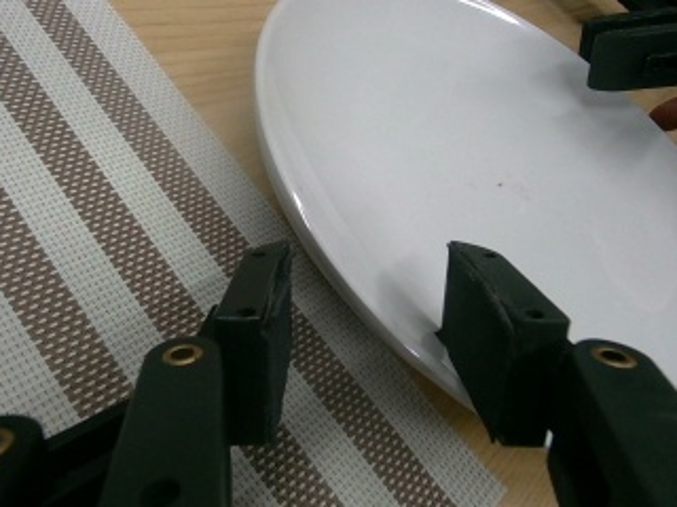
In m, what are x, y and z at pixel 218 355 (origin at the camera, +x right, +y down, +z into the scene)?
(-0.018, 0.015, 0.067)

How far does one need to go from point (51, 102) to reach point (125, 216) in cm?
4.3

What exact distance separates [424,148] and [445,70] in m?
0.047

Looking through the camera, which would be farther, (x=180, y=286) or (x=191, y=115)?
(x=191, y=115)

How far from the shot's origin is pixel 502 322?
73mm

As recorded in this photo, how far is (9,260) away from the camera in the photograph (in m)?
0.102

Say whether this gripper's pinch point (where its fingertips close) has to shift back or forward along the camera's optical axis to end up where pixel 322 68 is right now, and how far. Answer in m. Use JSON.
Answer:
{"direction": "forward", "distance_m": 0.036}

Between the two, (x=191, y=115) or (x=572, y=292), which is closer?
(x=191, y=115)

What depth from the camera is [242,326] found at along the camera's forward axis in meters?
0.069

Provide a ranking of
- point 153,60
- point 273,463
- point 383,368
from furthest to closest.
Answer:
point 153,60, point 383,368, point 273,463

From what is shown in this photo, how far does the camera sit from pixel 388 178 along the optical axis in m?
0.149

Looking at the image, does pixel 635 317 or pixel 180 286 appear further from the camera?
pixel 635 317

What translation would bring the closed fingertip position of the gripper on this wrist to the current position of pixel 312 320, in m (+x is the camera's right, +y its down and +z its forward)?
(-0.013, 0.010, 0.012)

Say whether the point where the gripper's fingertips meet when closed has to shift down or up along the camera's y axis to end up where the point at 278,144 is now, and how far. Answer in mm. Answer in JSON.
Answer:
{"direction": "up", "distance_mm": 31}

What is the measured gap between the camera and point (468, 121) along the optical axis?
7.43 inches

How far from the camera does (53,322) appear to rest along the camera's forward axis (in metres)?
0.099

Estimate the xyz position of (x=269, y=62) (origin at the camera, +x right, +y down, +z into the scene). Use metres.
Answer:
(-0.018, -0.049, 0.117)

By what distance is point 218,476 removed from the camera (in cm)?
4.7

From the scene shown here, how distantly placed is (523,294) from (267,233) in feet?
0.258

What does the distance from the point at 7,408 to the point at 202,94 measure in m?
0.109

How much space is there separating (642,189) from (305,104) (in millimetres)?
163

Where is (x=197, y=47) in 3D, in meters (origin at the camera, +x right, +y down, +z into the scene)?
(-0.051, -0.075, 0.164)

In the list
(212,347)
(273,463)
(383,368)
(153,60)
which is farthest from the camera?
(153,60)

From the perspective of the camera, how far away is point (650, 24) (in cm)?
21.2

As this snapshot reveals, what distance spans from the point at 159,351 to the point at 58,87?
0.106m

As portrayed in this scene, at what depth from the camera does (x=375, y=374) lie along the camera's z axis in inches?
4.94

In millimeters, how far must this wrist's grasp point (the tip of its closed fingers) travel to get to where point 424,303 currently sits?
16
